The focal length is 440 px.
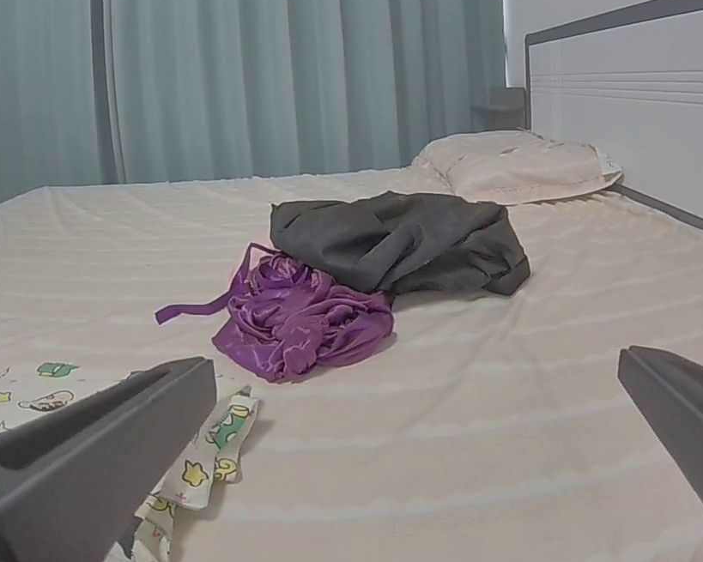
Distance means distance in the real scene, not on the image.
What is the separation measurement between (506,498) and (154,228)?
987mm

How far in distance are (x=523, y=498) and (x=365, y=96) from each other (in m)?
1.646

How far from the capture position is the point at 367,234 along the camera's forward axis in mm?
641

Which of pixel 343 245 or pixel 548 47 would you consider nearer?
pixel 343 245

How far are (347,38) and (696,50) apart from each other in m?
1.350

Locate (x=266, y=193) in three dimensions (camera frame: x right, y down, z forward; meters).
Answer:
(-0.266, -0.261, 1.364)

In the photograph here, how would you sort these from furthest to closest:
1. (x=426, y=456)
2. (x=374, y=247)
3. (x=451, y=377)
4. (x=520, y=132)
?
(x=520, y=132) > (x=374, y=247) > (x=451, y=377) > (x=426, y=456)

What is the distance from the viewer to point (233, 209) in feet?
3.922

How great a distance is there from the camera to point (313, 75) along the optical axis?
1.667m

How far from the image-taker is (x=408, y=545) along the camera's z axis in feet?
1.033

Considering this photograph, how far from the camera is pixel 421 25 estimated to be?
5.290 feet

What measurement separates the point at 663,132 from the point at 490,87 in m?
1.156

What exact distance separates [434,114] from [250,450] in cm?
168.7

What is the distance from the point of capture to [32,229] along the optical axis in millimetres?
1095

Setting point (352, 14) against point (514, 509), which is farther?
point (352, 14)

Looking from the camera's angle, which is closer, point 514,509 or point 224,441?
point 514,509

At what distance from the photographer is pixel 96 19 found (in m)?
1.582

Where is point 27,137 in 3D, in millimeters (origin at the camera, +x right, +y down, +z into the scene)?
(-1516, -550, 1761)

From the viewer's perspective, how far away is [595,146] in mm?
1043

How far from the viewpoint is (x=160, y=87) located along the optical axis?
5.531ft

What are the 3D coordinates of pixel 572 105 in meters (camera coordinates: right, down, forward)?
(0.653, -0.487, 1.137)

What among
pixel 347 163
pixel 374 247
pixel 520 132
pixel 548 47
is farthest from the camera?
pixel 347 163

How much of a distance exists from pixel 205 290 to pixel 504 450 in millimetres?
525
